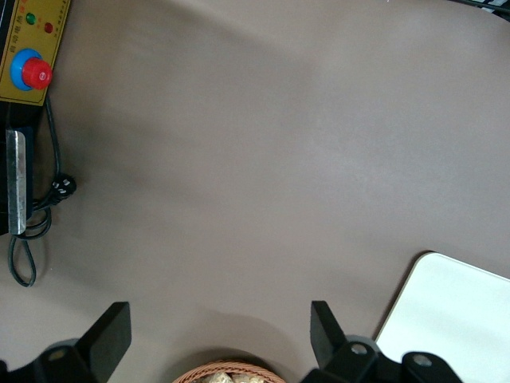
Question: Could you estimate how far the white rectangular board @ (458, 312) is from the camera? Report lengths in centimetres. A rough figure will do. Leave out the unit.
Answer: 53

